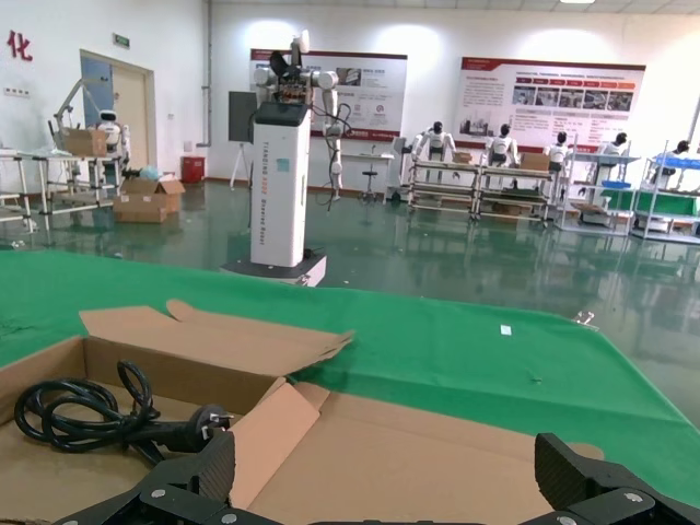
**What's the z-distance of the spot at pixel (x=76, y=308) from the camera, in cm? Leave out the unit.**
66.3

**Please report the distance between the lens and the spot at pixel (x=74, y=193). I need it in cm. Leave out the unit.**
503.8

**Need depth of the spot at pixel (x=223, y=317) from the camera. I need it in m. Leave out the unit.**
0.674

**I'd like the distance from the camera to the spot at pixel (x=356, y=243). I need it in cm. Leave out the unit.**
437.9

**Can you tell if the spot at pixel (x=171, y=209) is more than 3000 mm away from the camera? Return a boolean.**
True

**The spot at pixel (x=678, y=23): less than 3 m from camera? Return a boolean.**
False

